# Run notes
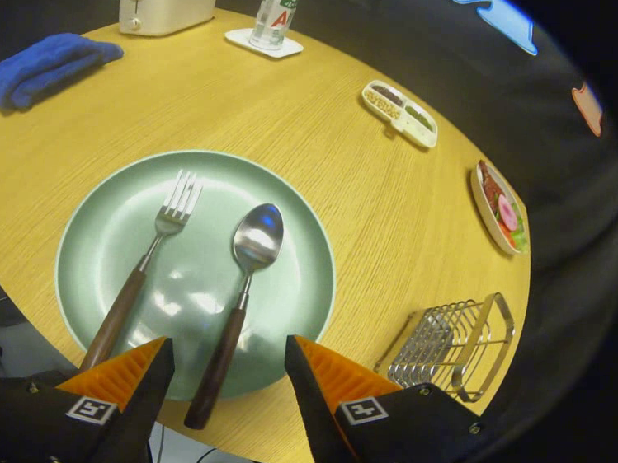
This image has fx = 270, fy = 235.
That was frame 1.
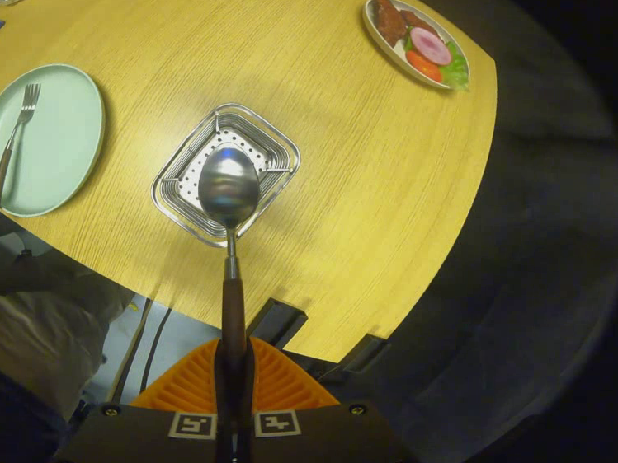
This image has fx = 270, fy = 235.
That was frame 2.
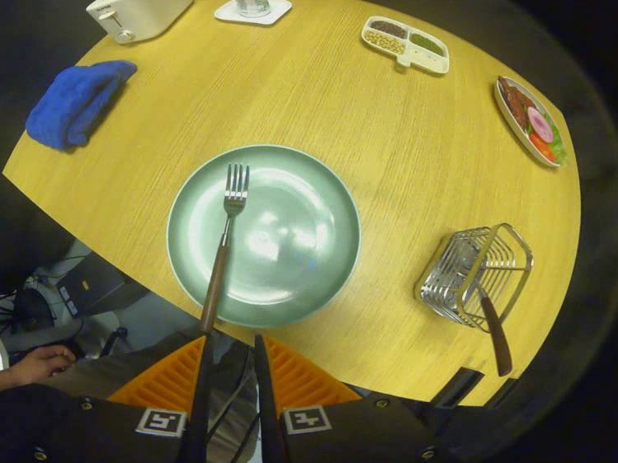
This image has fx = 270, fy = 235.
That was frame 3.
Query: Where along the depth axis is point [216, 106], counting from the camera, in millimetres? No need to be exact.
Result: approx. 324 mm
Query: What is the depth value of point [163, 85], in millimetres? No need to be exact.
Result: approx. 329 mm
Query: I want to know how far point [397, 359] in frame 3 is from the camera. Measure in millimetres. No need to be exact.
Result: approx. 279 mm
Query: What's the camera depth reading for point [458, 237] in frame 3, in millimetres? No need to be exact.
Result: approx. 274 mm
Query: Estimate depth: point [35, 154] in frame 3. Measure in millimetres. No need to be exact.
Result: approx. 304 mm
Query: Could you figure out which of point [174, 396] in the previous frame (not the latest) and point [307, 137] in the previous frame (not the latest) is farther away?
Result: point [307, 137] in the previous frame (not the latest)
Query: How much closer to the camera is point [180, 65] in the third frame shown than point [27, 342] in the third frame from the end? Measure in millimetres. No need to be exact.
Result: 145 mm
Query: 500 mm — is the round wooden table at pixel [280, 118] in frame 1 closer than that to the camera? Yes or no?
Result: yes
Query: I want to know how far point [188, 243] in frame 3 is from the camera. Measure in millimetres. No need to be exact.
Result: approx. 278 mm
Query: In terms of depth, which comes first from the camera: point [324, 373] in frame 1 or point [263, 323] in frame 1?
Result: point [324, 373] in frame 1
